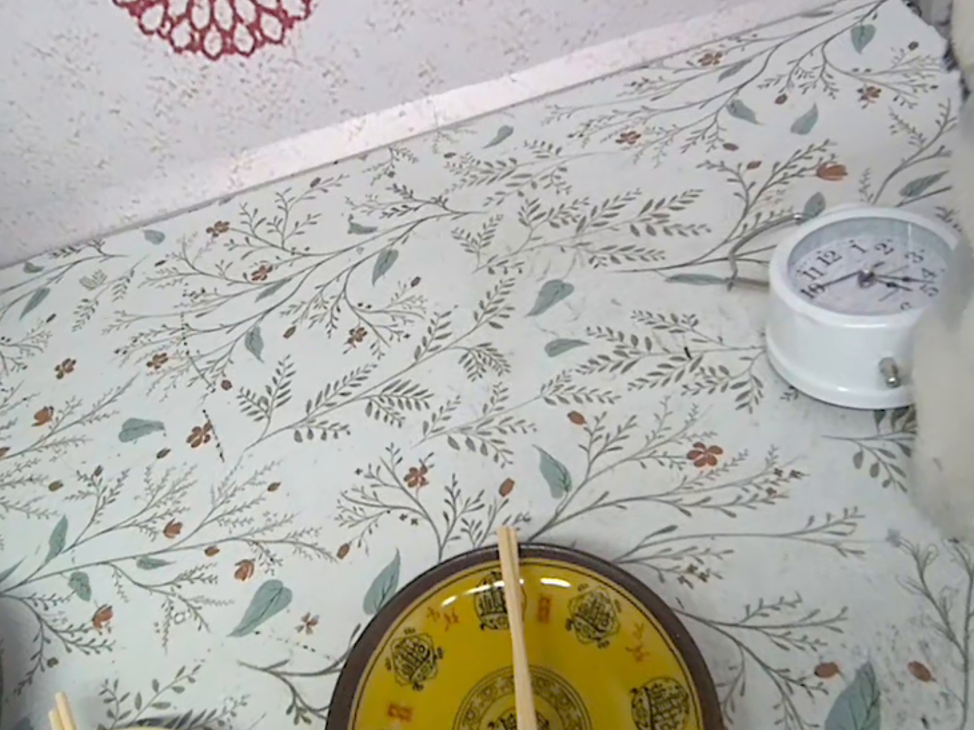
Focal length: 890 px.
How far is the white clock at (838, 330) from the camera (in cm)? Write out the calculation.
Physical size ≈ 9.6 cm
Edge pixels: (815, 399), (880, 207)
Apparent size = √((880 − 815)² + (399 − 207)²) = 203 px
Depth = focal length × physical size / apparent size = 890 × 9.6 / 203 = 42.1 cm
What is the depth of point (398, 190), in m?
0.648
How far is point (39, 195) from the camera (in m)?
0.741
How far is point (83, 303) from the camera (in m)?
0.665
